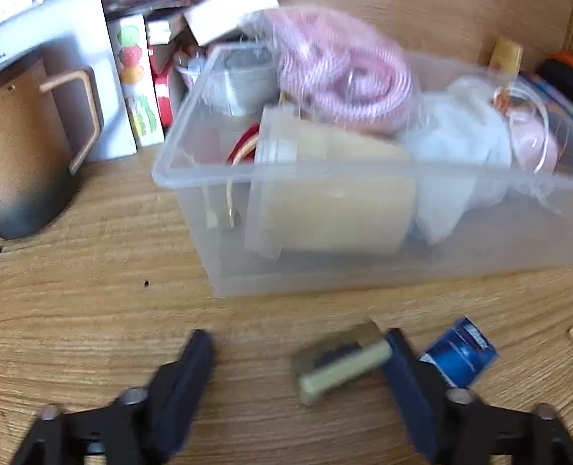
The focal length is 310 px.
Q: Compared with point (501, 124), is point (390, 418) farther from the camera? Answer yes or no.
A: no
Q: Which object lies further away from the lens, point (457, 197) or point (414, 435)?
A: point (457, 197)
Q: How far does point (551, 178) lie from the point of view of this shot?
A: 3.5 inches
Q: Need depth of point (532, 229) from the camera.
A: 4.6 inches
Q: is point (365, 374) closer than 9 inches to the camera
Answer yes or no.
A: yes
